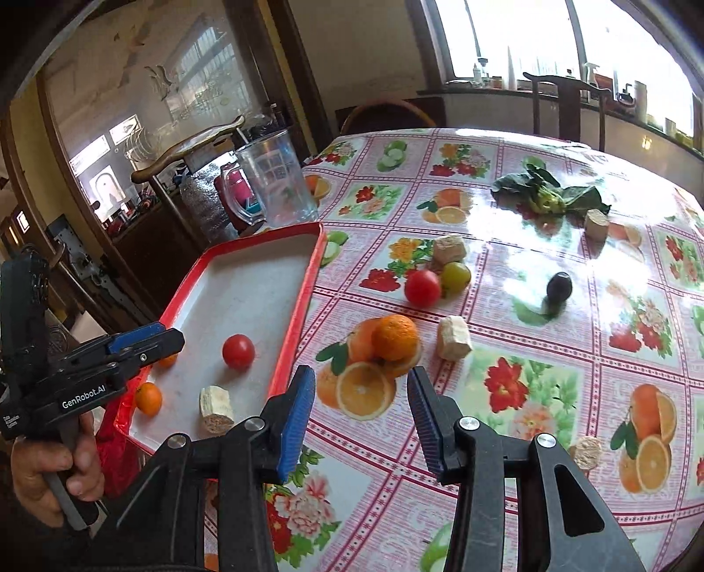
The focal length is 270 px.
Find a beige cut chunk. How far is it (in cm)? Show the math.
Pixel: (453, 346)
Edges: (448, 316), (456, 361)
Size in pixels = sqrt((456 - 448)^2 + (361 - 316)^2) = 46 px
Physical size ≈ 3.2 cm
Depth = focal length * physical size / size in pixels = 270 * 3.2 / 46 = 18.8 cm
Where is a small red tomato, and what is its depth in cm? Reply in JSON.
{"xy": [238, 348], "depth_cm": 22.0}
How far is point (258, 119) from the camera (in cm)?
116.2
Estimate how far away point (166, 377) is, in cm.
24.6
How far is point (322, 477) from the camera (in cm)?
15.3
